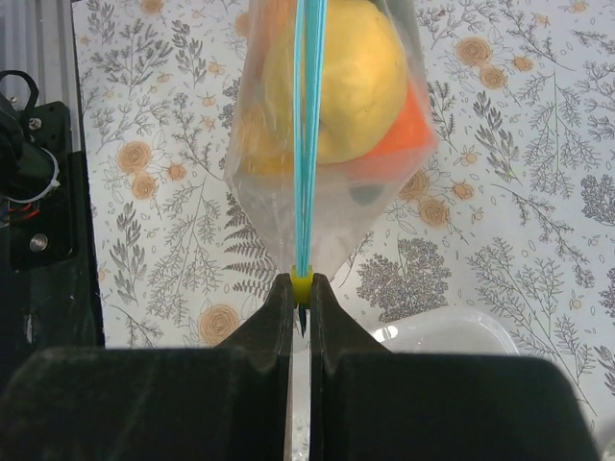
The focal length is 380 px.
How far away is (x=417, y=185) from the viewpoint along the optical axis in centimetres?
38.8

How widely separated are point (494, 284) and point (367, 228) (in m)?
0.130

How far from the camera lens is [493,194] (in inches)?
14.92

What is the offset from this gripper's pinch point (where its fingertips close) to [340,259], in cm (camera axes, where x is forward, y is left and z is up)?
(21.8, -3.3, -0.5)

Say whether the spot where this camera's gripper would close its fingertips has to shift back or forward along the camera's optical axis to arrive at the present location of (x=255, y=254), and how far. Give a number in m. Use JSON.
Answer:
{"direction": "forward", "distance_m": 0.231}

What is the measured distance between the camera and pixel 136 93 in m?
0.449

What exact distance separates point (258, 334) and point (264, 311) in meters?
0.017

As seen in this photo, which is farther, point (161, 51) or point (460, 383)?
point (161, 51)

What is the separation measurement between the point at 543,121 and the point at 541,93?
0.035 metres

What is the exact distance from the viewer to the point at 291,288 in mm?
126

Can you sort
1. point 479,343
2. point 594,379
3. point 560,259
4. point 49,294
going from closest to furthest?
point 479,343, point 594,379, point 560,259, point 49,294

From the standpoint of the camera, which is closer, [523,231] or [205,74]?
[523,231]

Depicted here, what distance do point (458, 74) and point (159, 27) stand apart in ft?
1.225

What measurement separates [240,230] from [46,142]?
25.9cm

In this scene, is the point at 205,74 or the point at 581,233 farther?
the point at 205,74

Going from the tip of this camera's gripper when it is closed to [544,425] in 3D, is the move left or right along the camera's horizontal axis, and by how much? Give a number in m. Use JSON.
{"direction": "right", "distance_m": 0.020}

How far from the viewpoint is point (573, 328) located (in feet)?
1.107

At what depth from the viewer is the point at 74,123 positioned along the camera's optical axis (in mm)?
448

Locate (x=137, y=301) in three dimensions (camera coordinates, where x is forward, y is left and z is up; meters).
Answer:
(0.376, 0.170, -0.066)

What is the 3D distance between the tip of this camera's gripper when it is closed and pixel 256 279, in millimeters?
231

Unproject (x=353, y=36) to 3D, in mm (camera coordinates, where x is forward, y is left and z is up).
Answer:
(194, -23, 102)

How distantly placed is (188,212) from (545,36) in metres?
0.448

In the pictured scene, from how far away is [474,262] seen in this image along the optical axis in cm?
36.1

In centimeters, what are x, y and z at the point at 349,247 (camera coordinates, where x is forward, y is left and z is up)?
(37.0, -4.1, -1.2)

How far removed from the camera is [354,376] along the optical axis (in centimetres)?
3.3

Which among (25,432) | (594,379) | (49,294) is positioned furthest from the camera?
(49,294)

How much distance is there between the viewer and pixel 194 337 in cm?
36.2
